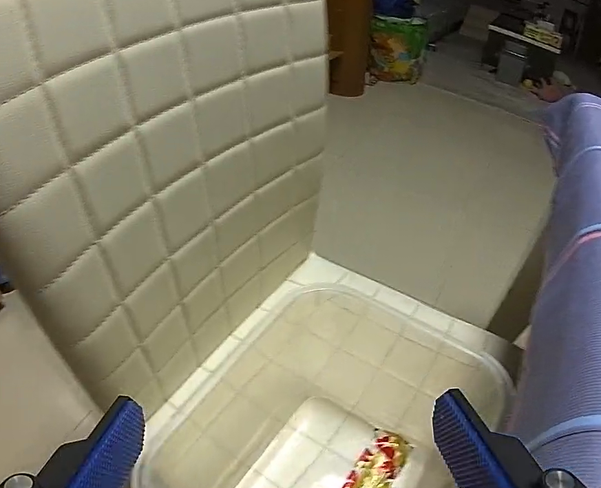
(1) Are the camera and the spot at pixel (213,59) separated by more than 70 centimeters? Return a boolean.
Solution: false
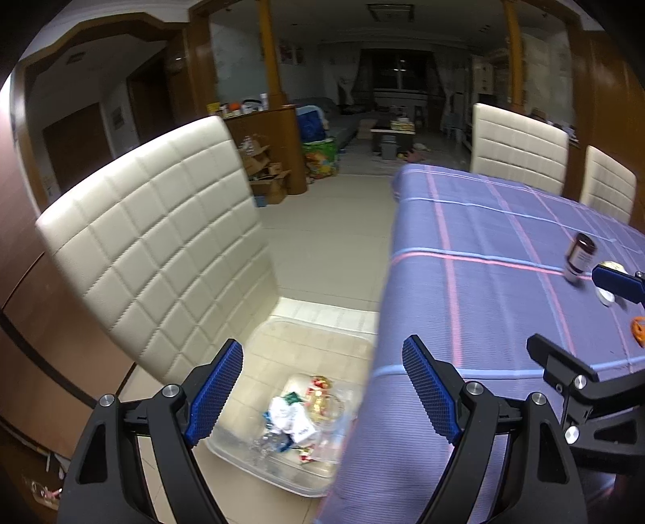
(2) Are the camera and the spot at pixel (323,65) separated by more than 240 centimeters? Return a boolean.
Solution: true
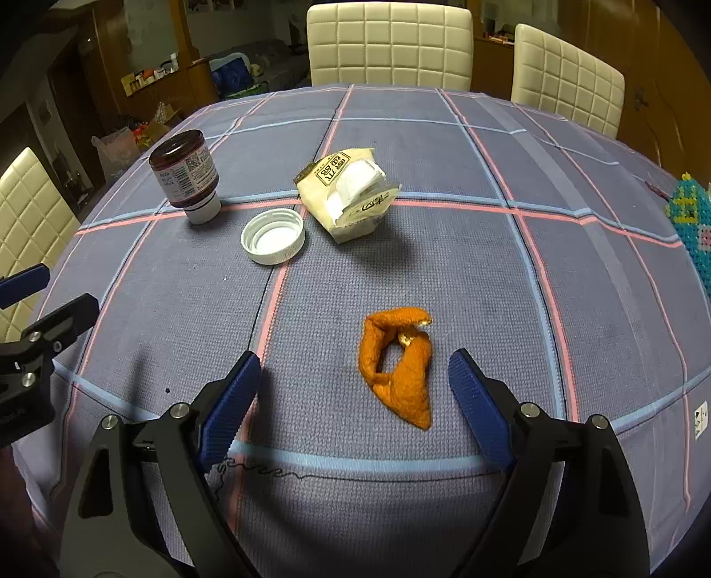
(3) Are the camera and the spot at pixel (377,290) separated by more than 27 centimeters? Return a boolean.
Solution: false
